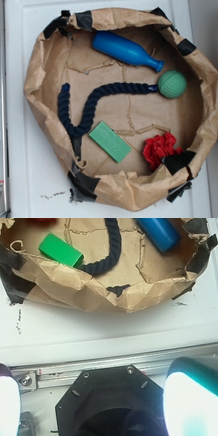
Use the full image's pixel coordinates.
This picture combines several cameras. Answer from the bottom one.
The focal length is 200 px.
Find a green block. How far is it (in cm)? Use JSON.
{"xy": [61, 249], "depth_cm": 27.3}
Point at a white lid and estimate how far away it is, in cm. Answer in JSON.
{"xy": [102, 330], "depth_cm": 31.1}
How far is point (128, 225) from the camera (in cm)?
29.4
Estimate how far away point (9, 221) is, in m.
0.203
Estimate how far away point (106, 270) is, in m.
0.287
